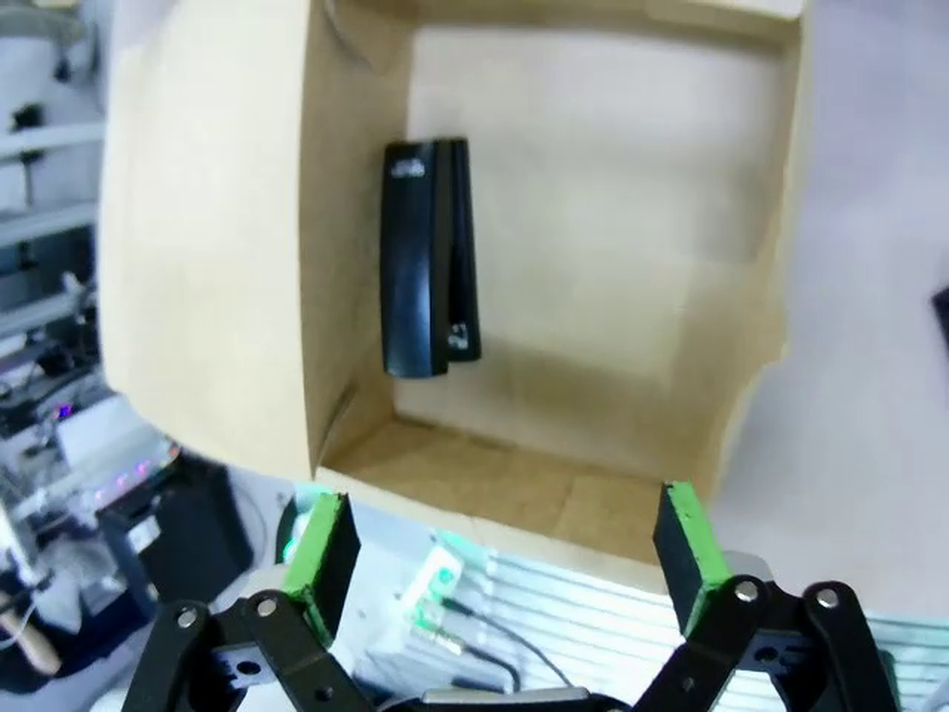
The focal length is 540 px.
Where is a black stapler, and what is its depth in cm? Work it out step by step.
Position in the image: (429, 260)
Endpoints: (418, 143), (433, 375)
Size in the image = sqrt((433 - 418)^2 + (375 - 143)^2) = 232 px
Real size ≈ 10.8 cm
Distance = focal length * real size / size in the image = 540 * 10.8 / 232 = 25.1 cm
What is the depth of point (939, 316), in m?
0.20
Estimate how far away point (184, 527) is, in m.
1.65
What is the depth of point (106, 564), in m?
1.72
